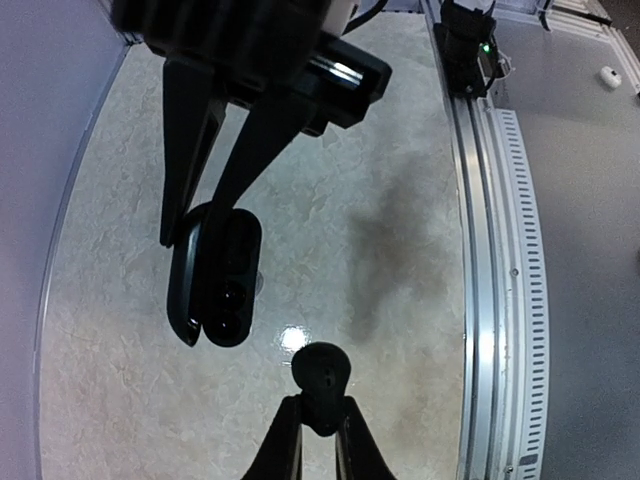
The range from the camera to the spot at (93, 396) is 0.428 metres.
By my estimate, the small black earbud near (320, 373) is 0.083 metres from the camera.
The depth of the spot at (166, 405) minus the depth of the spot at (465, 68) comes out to -0.096 metres.
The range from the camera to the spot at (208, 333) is 0.152 metres.
